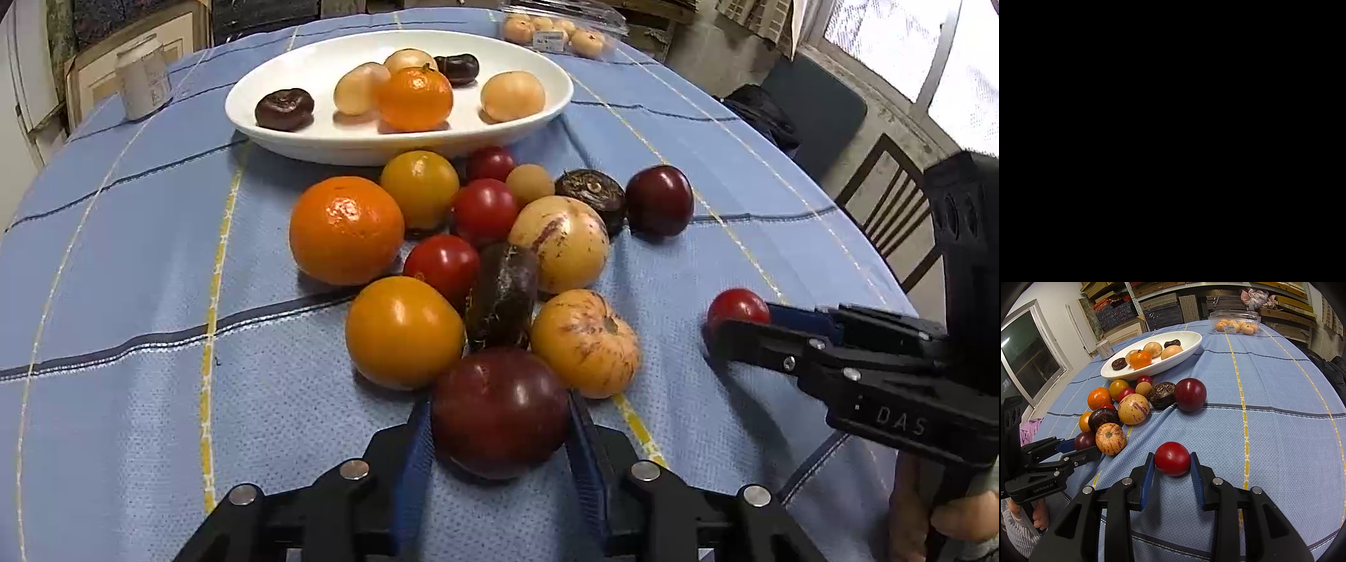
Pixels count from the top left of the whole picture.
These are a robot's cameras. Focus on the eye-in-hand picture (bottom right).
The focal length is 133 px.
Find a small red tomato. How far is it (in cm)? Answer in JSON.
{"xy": [1172, 459], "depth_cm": 10.5}
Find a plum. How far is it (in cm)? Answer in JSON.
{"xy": [1084, 440], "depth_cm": 14.4}
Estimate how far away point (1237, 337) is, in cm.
29.4
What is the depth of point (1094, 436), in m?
0.15
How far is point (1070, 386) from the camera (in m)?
0.42
